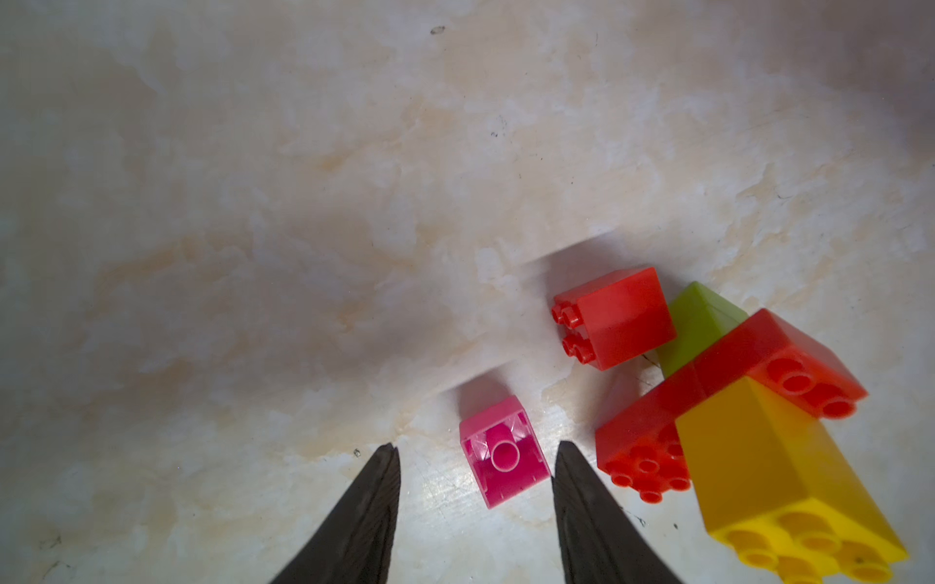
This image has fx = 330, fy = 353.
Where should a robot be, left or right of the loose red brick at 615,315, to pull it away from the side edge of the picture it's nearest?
left
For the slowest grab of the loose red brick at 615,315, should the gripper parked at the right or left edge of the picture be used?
left
